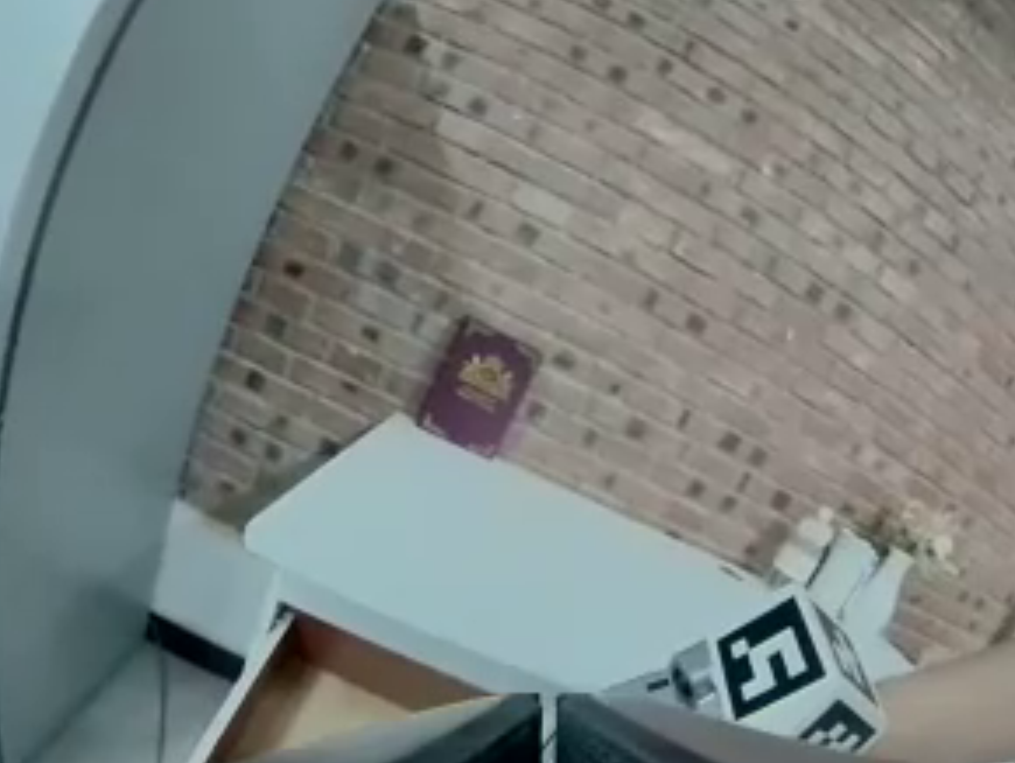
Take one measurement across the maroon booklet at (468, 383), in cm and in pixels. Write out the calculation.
Real size: about 16.8 cm
Endpoints: (436, 367), (520, 410)
Size in the image = sqrt((520 - 436)^2 + (410 - 367)^2) = 94 px
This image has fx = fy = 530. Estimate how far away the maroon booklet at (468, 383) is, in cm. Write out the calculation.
Depth = focal length * real size / size in the image = 530 * 16.8 / 94 = 94.7 cm
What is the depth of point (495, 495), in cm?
82.1
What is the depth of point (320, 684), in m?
0.565
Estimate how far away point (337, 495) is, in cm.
56.2
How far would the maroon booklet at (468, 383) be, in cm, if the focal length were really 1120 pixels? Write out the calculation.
Depth = focal length * real size / size in the image = 1120 * 16.8 / 94 = 200.2 cm
